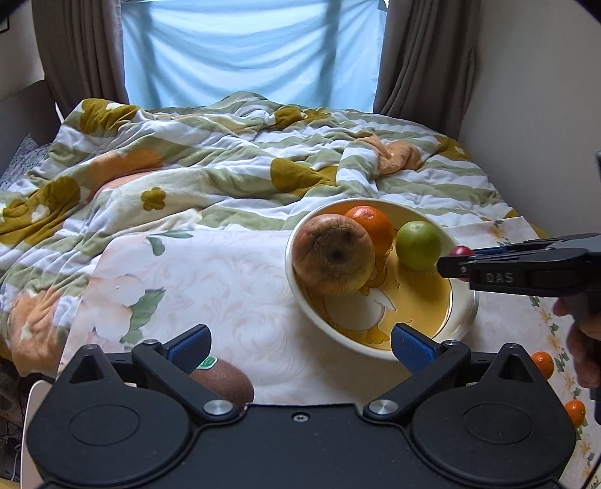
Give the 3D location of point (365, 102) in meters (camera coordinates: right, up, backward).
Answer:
(0.344, 0.858, -1.300)

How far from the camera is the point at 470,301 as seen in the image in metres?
0.235

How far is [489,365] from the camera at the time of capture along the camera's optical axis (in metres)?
0.077

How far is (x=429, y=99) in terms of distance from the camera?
1.104 m

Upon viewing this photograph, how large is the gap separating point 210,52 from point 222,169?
0.891 meters

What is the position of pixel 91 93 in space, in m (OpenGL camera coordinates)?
(-0.996, 0.806, -0.857)

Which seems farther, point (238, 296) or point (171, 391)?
point (238, 296)

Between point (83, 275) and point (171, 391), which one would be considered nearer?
point (171, 391)

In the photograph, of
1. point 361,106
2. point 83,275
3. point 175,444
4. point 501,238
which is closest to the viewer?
point 175,444

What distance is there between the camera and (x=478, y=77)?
2.854 feet

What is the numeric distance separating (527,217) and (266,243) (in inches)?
39.17

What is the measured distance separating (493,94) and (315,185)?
3.147 ft

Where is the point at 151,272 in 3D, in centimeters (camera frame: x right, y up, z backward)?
(-16.2, -1.0, -27.1)

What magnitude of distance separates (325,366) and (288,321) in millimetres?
53

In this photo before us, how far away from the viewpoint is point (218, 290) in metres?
0.265

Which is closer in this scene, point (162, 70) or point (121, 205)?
point (121, 205)

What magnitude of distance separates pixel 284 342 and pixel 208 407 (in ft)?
0.580

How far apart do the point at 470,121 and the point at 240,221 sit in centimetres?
118.0

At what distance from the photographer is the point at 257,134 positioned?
90.6cm

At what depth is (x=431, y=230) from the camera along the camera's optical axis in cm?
26.9

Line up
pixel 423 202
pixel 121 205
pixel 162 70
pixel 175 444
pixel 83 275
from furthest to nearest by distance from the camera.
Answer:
pixel 162 70 > pixel 423 202 > pixel 121 205 > pixel 83 275 > pixel 175 444

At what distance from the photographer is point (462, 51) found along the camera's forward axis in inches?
33.14

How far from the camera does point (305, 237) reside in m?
0.224
